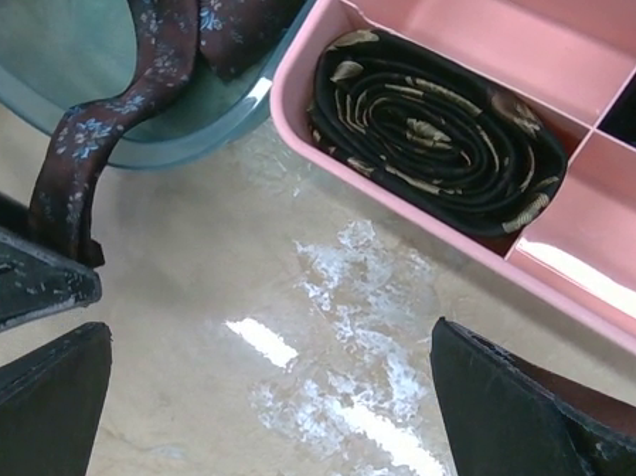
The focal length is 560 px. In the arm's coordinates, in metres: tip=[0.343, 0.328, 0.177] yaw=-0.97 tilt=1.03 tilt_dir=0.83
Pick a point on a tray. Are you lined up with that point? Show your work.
Tray: at (560, 20)
Spot straight below the gripper: (375, 327)
Error right in the picture ~ 0.095 m
Error up in the picture ~ 0.148 m
Picture right, in the arm's axes = (cos(yaw), sin(yaw)) = (cos(-0.97), sin(-0.97)) = (0.565, -0.825)
Picture up, in the arm's axes = (-sin(yaw), cos(yaw)) = (0.825, 0.565)
Move = error right * picture right + error up * picture up = 0.095 * (0.565, -0.825) + 0.148 * (0.825, 0.565) = (0.176, 0.005) m
New position = tip + move = (0.343, 0.328) + (0.176, 0.005) = (0.519, 0.333) m
Length of the move = sqrt(0.176**2 + 0.005**2) = 0.176 m
Lined up (within 0.02 m)? 0.176 >= 0.02, so no
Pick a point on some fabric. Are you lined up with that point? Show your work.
Fabric: at (442, 138)
Spot straight below the gripper: (375, 327)
Error right in the picture ~ 0.040 m
Error up in the picture ~ 0.087 m
Picture right, in the arm's axes = (cos(yaw), sin(yaw)) = (cos(-0.97), sin(-0.97)) = (0.565, -0.825)
Picture up, in the arm's axes = (-sin(yaw), cos(yaw)) = (0.825, 0.565)
Move = error right * picture right + error up * picture up = 0.040 * (0.565, -0.825) + 0.087 * (0.825, 0.565) = (0.094, 0.016) m
New position = tip + move = (0.343, 0.328) + (0.094, 0.016) = (0.437, 0.344) m
Length of the move = sqrt(0.094**2 + 0.016**2) = 0.095 m
Lined up (within 0.02 m)? 0.095 >= 0.02, so no
